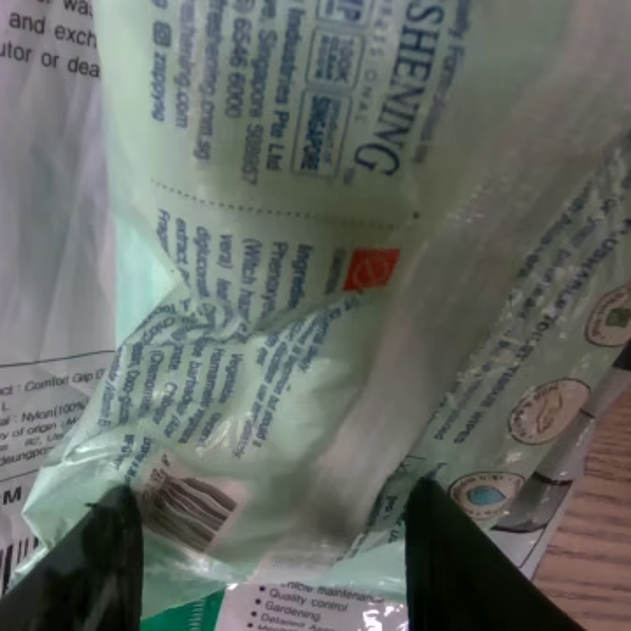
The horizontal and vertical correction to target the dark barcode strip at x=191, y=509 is 0.013 m left and 0.011 m up.
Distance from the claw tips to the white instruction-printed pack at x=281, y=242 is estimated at 0.053 m.
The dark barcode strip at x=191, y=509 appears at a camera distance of 0.082 m.
